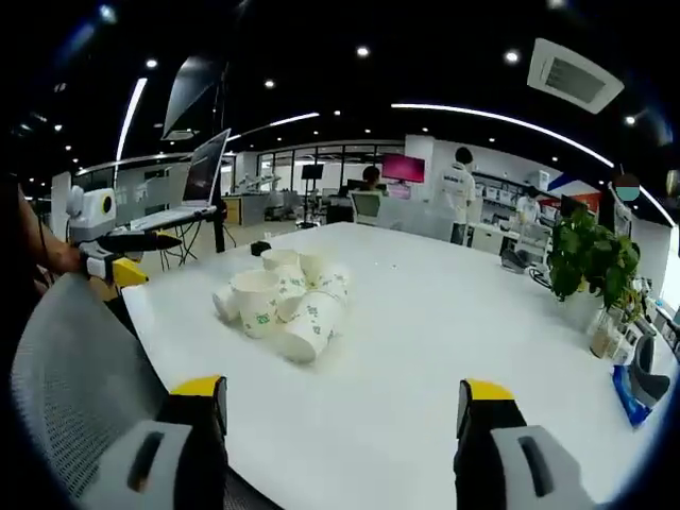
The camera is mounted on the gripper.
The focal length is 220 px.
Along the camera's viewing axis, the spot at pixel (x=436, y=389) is 234 millimeters out.
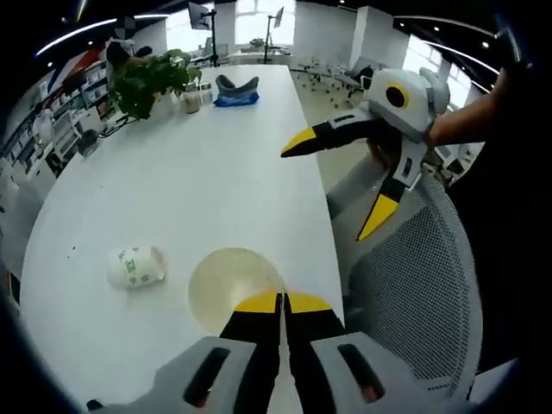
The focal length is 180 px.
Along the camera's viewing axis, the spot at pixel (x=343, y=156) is 1863 millimeters out.
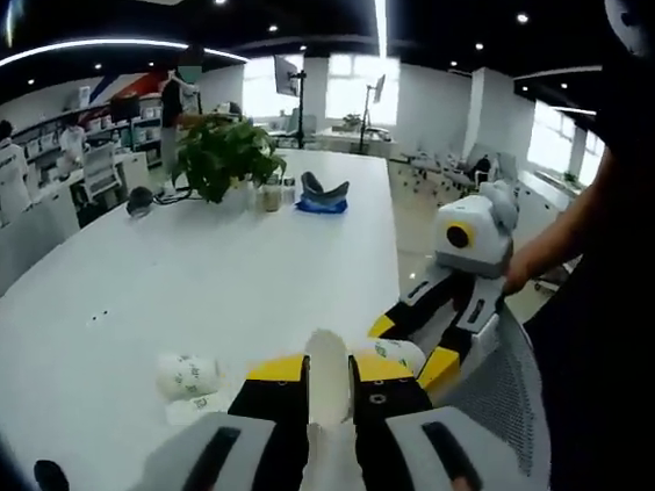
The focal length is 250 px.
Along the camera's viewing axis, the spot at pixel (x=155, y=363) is 301 millimeters out.
